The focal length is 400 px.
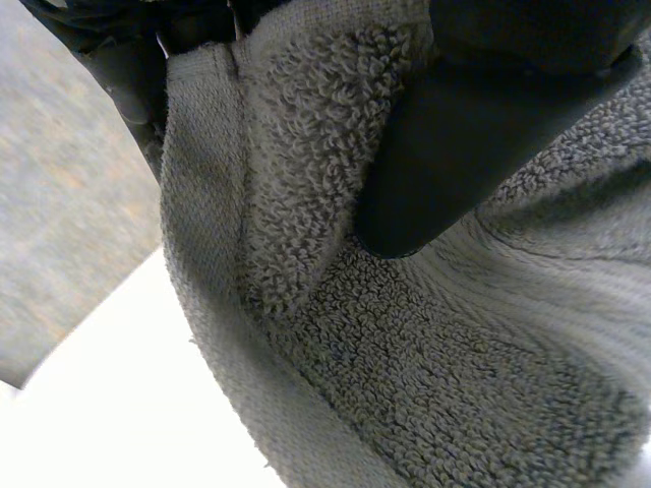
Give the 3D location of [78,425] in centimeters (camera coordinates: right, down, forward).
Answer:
(-21.3, 15.3, 33.9)

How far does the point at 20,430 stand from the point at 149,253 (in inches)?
10.23

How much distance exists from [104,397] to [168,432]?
0.433 feet

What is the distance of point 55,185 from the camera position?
0.52 meters

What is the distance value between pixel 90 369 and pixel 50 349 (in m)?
0.20

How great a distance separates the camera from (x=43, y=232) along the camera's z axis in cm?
52.5

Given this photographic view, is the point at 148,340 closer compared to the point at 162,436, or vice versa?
the point at 162,436

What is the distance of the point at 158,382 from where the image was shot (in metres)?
0.31

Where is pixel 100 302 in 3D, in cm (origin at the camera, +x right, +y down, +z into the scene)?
(-32.8, 8.0, 57.4)

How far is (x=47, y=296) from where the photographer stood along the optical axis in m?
0.54

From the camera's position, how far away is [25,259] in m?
0.52

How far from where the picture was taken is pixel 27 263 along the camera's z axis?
20.66 inches

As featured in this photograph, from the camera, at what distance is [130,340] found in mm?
402

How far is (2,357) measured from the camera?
0.53 metres

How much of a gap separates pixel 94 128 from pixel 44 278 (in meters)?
0.21

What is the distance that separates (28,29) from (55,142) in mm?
130

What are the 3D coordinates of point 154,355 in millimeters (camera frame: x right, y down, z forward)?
(-149, 94, 345)

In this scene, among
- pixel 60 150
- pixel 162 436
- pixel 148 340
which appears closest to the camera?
pixel 162 436

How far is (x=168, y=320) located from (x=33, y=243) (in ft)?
0.94

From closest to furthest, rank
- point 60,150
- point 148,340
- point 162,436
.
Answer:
point 162,436 → point 148,340 → point 60,150

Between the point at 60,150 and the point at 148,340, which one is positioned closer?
the point at 148,340

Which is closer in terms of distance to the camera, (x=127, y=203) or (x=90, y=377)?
(x=90, y=377)

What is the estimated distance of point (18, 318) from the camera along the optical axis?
20.99 inches
